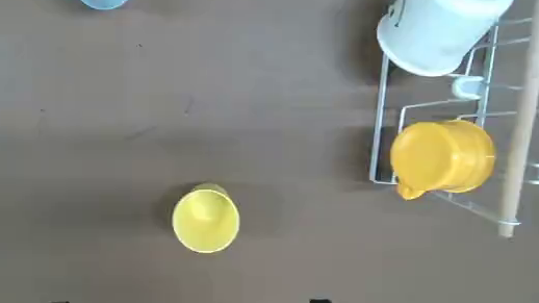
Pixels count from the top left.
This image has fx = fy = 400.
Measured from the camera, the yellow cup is 48.1 centimetres away.
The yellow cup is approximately 7.5 centimetres in width.
